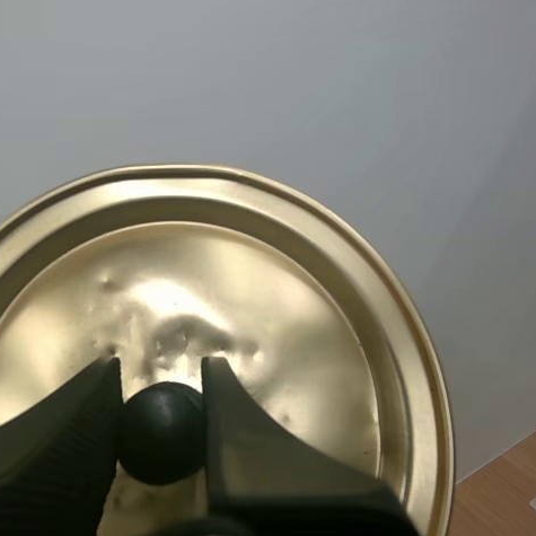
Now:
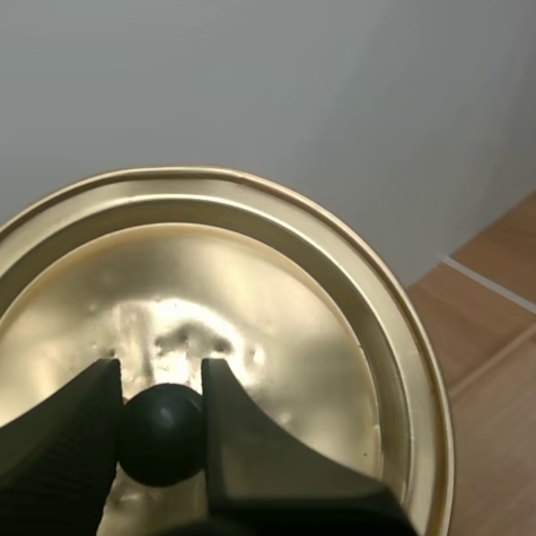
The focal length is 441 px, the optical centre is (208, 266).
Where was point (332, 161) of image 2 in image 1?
[444, 294]
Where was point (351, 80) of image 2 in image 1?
[460, 219]
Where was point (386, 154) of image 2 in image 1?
[502, 285]
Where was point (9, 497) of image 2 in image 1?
on the gripper
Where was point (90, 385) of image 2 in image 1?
on the gripper
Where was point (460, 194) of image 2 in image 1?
out of view
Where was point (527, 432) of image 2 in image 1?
out of view
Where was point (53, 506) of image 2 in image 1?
on the gripper
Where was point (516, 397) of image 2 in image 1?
out of view
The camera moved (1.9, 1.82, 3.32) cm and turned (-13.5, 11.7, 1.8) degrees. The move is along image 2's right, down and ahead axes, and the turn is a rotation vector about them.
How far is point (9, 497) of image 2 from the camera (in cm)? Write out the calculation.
Match in image 1: it moves with the camera, so can't triangulate
Depth by eye ≈ 6.0 cm
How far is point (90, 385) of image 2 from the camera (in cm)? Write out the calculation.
Match in image 1: it moves with the camera, so can't triangulate
Depth by eye ≈ 10.0 cm
